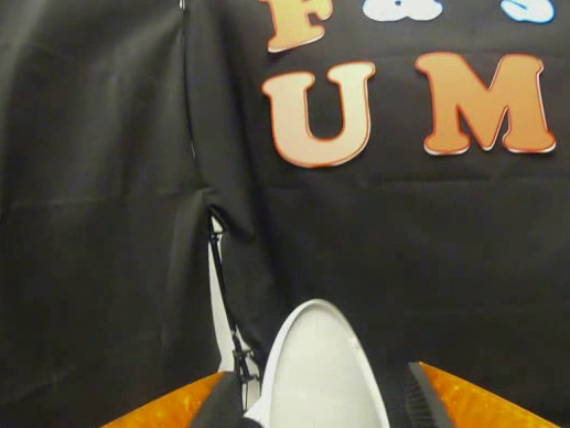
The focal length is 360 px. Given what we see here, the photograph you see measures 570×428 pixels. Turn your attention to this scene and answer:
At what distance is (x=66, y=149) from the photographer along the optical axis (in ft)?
2.485

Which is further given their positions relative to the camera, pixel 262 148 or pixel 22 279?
pixel 262 148

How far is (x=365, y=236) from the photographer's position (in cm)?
107.5

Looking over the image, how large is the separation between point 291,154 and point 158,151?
0.424 metres

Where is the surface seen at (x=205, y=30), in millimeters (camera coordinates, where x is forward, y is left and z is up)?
(1206, 325, 810)

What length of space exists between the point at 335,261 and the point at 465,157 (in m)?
0.549

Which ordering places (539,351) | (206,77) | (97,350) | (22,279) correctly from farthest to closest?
(206,77) > (539,351) > (97,350) > (22,279)

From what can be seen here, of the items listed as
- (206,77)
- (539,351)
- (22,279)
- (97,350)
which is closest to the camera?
(22,279)

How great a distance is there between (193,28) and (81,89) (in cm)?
63.3

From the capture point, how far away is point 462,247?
954 mm

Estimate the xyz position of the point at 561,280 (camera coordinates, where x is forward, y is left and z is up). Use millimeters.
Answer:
(835, -824, -223)

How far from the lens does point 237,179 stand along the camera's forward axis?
125.0 cm

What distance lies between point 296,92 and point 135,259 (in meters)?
0.762

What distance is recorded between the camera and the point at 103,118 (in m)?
0.869

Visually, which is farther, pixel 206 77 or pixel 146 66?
pixel 206 77

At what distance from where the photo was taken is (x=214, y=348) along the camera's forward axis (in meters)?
1.201

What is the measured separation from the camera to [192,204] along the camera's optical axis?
1.184 meters

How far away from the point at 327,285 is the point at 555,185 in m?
0.811

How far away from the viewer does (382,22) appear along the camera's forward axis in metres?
0.995

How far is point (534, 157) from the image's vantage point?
33.61 inches

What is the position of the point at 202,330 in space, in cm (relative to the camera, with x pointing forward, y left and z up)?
(114.1, 28.7, -44.3)

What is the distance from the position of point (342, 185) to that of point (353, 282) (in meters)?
0.356

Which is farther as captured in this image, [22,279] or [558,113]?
[558,113]
